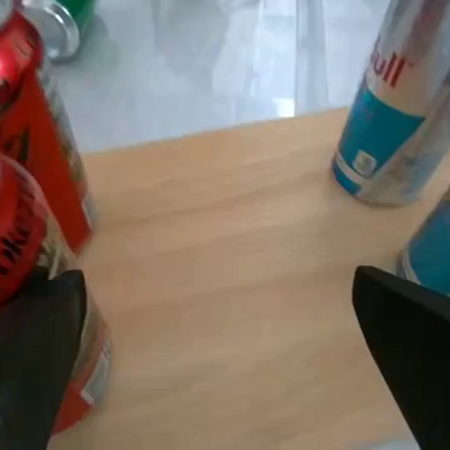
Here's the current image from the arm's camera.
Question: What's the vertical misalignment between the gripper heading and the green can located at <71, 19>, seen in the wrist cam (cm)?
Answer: up by 10.1

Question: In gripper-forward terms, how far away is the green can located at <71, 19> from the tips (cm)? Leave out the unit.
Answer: 31.8

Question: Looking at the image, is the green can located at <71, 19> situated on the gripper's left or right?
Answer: left

